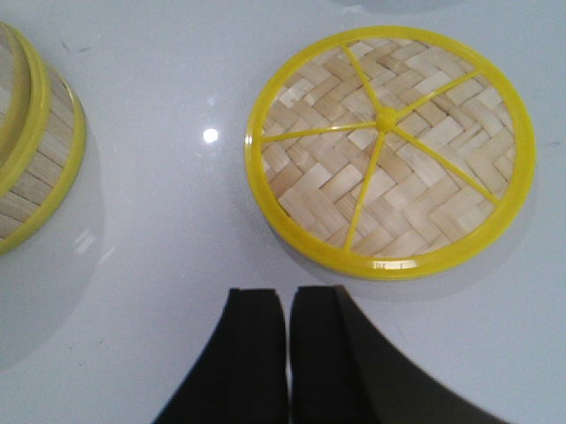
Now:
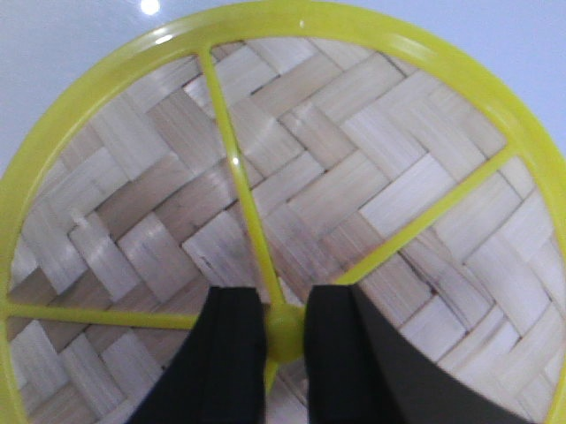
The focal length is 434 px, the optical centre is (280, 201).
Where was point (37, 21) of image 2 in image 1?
[200, 38]
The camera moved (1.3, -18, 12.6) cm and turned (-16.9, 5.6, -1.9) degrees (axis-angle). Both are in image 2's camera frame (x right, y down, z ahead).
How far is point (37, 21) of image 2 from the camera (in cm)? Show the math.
Same point in image 1: (200, 38)
Lens distortion: small
Corrected for the turn = (200, 38) rotated by (16.9, -5.6, 1.9) degrees = (145, -143)
Parallax in y = -143 - 21 = -164 px
Pixels from centre = -143 - 201 = -344 px
Depth = (focal length * move down - pixels from centre * move ahead) / parallax = (434 * (-18) - (-344) * 12.6) / (-164) = (-7812 - (-4334.4)) / (-164) = -3477.6 / (-164) = 21.2 cm
